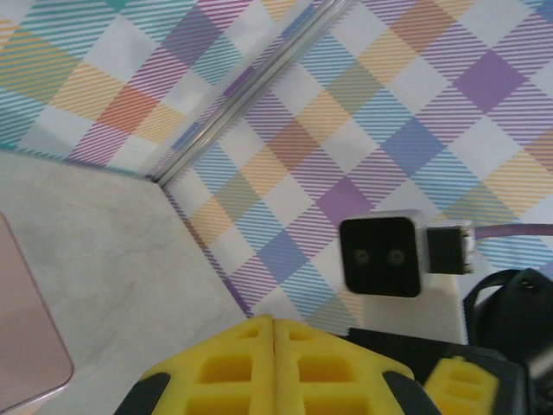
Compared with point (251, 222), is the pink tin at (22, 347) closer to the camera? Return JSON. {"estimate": true}
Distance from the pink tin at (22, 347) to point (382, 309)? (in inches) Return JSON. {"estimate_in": 10}
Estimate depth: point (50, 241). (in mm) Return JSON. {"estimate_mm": 439}
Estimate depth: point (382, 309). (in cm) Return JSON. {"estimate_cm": 18}
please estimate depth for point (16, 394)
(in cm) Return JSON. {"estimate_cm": 22}
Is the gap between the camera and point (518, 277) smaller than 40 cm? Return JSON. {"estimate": true}
